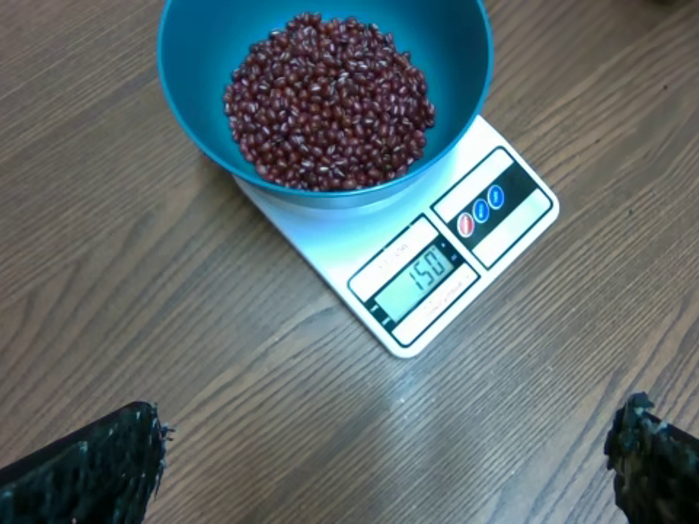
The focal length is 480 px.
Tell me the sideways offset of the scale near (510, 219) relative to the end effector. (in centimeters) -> For the scale near (510, 219): 7.6 centimeters right.
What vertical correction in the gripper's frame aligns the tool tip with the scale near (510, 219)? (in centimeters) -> Shift 3.8 centimeters down.
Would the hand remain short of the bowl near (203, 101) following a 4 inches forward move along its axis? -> yes
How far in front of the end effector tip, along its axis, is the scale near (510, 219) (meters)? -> 0.221 meters from the fingertips.
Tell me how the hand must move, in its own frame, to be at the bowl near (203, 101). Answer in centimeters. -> It's 10.5 centimeters left, 3.9 centimeters up and 20.2 centimeters forward in the gripper's frame.
